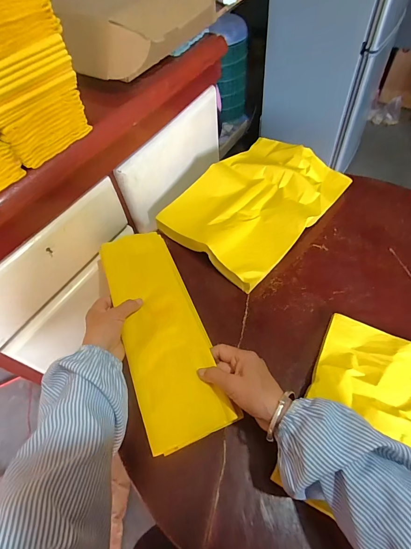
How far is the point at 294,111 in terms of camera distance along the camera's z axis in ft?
4.099

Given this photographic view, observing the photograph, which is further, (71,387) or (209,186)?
(209,186)

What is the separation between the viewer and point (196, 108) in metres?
0.683

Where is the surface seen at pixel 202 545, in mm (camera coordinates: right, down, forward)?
(-4, 324, 366)

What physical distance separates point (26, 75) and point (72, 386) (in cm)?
37.8

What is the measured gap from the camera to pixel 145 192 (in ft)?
2.141

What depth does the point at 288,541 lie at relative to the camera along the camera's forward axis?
1.182ft

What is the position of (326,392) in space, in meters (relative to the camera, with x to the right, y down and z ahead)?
(0.168, 0.164, 0.424)

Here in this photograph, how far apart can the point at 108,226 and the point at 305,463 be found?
0.517 metres

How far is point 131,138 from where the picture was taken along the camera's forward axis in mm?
557

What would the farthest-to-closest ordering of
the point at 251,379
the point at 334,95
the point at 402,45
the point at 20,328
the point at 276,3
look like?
the point at 402,45, the point at 334,95, the point at 276,3, the point at 20,328, the point at 251,379

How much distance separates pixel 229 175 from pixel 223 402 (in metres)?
0.487

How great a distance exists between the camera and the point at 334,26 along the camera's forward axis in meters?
0.979

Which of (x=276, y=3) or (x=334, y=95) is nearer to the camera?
(x=276, y=3)

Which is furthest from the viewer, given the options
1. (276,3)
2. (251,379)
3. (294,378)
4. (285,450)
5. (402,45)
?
(402,45)

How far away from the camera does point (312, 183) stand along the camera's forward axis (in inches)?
25.40

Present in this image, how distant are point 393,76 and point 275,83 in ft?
3.042

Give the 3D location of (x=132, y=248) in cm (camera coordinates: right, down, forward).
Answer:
(-12.8, -4.6, 53.7)

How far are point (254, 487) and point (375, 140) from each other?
1.631m

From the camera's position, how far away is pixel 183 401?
41.2 centimetres

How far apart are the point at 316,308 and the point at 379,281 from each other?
133 millimetres

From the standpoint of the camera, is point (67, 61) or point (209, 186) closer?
point (67, 61)

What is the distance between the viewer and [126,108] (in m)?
0.534
